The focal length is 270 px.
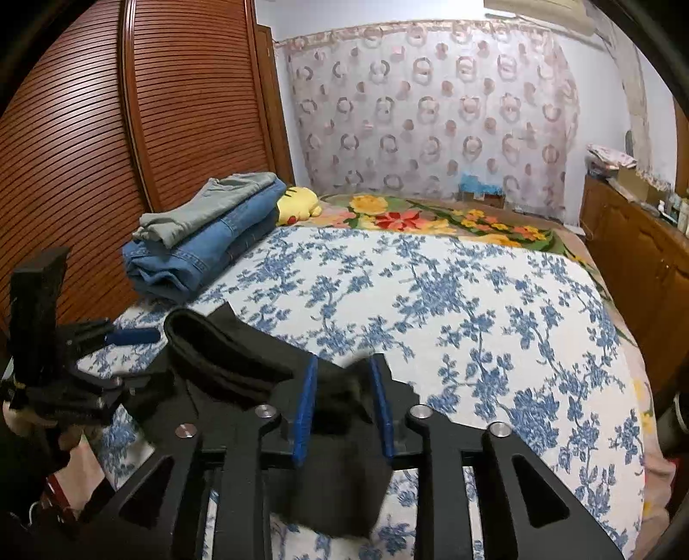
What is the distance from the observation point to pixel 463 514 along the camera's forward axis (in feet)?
0.128

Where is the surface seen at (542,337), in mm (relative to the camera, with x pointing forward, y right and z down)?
(232, 217, 45)

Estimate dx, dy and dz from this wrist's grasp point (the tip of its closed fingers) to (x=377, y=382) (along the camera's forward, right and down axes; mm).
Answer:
(-33, 12, -5)

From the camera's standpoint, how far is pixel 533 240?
952mm

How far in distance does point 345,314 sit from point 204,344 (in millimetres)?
154

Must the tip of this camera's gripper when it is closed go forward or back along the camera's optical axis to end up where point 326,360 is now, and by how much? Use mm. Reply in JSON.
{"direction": "forward", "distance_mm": 120}

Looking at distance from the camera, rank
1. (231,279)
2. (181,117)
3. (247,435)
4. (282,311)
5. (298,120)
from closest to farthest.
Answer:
(247,435) → (282,311) → (231,279) → (181,117) → (298,120)

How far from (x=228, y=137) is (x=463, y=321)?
119.1cm

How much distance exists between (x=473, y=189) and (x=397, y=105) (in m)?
0.854

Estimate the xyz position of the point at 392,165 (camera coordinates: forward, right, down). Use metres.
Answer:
(1.957, 0.405, -1.044)

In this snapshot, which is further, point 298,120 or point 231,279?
point 298,120

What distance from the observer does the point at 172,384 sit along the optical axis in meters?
0.182

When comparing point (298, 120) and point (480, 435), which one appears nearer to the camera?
point (480, 435)

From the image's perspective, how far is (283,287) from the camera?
36.0 cm

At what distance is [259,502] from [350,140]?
232.6 cm

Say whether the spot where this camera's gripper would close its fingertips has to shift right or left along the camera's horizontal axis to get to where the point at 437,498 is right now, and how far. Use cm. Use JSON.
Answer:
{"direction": "right", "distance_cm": 2.0}

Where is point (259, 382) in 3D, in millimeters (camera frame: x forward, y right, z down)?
(201, -65, 68)

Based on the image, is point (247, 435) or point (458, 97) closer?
point (247, 435)

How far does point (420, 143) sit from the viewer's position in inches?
69.53

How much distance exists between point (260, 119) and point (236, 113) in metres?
0.167

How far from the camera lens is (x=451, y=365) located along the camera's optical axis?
8.88 inches

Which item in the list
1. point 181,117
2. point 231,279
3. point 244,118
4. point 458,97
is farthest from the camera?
point 458,97

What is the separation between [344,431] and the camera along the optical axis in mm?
188

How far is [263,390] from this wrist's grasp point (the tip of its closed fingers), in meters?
0.099

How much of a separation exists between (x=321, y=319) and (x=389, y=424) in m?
0.226

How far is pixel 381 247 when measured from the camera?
0.417 m

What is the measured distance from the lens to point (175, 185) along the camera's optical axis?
0.800m
